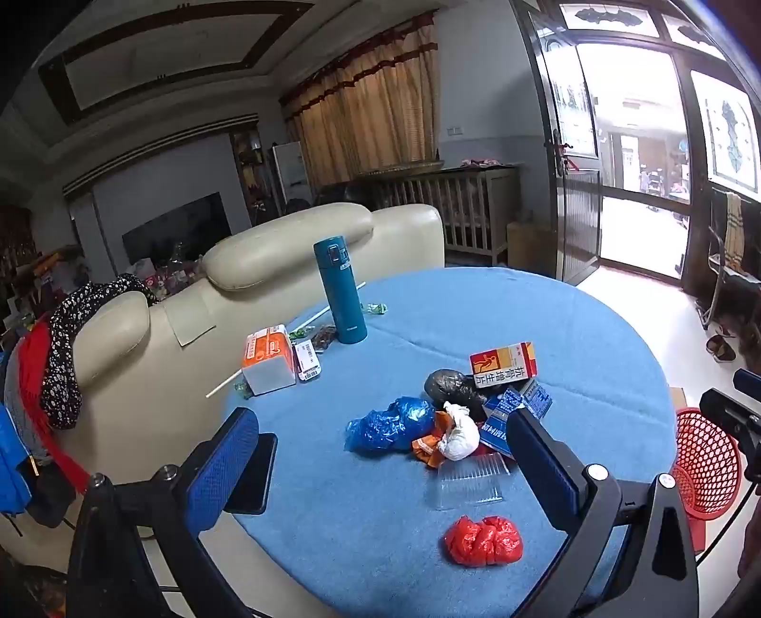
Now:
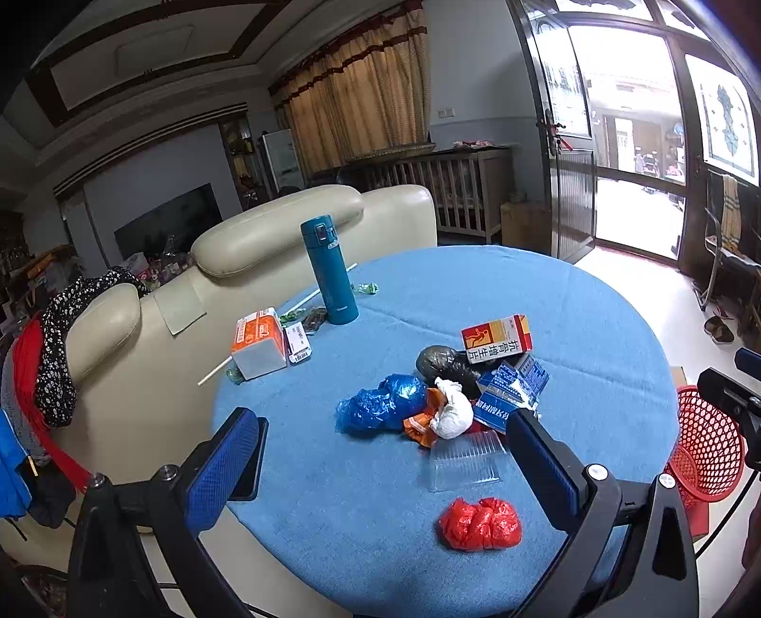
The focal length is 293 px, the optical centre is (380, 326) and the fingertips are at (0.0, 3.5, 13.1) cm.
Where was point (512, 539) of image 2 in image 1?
[514, 555]
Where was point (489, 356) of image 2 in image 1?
[495, 381]
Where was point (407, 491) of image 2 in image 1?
[413, 509]
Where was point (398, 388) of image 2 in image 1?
[408, 411]
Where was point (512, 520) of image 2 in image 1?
[514, 537]
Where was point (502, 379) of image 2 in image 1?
[508, 404]
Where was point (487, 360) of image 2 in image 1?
[493, 385]
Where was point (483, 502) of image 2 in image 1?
[487, 520]
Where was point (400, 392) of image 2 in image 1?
[410, 414]
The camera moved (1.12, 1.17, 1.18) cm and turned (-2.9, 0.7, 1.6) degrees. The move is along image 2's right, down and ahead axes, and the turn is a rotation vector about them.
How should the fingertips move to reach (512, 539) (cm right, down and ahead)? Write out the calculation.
In image 1: (514, 555)
Lens distortion: too large to triangulate
Estimated depth ≈ 19.5 cm
Right of the camera ≈ 12.2 cm
Down from the camera ≈ 19.6 cm
From the fingertips = (right, down, depth) − fingertips = (12.2, 19.6, 19.5) − (0.0, 3.5, 13.1) = (12.2, 16.1, 6.4) cm
Between the fingers? no
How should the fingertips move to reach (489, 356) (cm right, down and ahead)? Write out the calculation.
In image 1: (495, 381)
Lens distortion: small
Without the rotation = (495, 381) rotated by (2.9, -0.7, -1.6) degrees = (491, 362)
Disparity in y = 362 − 356 = 6 px, too small to triangulate
Estimated depth ≈ 34.8 cm
Right of the camera ≈ 13.6 cm
Down from the camera ≈ 3.8 cm
From the fingertips = (right, down, depth) − fingertips = (13.6, 3.8, 34.8) − (0.0, 3.5, 13.1) = (13.6, 0.3, 21.7) cm
Between the fingers? no
